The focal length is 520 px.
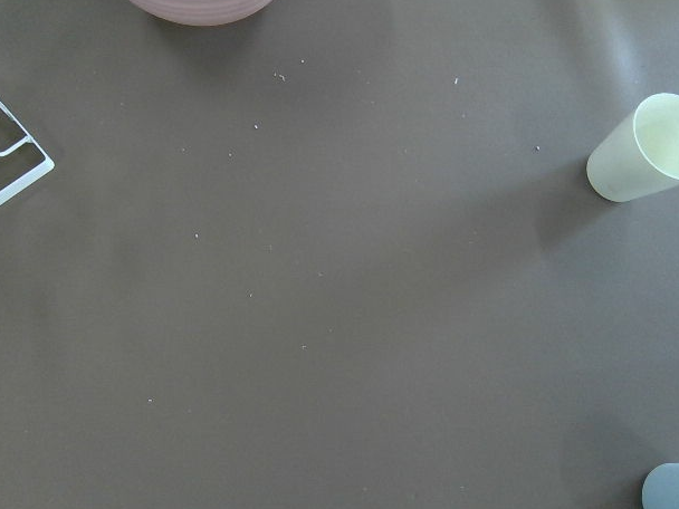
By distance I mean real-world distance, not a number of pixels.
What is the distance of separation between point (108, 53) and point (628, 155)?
44.9 cm

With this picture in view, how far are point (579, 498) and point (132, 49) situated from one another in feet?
1.75

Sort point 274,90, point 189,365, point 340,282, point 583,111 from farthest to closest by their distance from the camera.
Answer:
point 583,111 > point 274,90 > point 340,282 > point 189,365

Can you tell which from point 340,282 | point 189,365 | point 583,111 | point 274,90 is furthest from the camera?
point 583,111

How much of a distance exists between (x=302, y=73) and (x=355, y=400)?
0.957 feet

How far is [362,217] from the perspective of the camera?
449 mm

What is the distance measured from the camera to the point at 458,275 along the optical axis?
1.469ft

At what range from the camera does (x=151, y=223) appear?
1.392 ft

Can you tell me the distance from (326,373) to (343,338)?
3.1cm

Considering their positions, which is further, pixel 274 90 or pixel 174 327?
pixel 274 90

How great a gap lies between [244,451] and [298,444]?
41mm

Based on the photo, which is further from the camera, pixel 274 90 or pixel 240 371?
pixel 274 90

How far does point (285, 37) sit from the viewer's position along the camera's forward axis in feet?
1.58

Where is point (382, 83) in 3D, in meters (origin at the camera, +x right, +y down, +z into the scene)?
(0.040, -0.159, 0.483)

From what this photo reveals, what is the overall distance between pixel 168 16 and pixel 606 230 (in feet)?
1.39

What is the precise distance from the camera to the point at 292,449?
39.7 cm

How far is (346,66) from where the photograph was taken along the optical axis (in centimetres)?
48.2

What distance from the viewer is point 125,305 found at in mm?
407

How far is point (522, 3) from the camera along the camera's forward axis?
0.53 meters

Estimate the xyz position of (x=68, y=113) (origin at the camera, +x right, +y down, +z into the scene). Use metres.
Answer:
(-0.227, -0.119, 0.438)

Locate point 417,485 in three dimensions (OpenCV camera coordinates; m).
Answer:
(0.060, 0.179, 0.403)

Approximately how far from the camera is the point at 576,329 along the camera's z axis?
0.45 meters

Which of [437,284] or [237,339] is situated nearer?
[237,339]
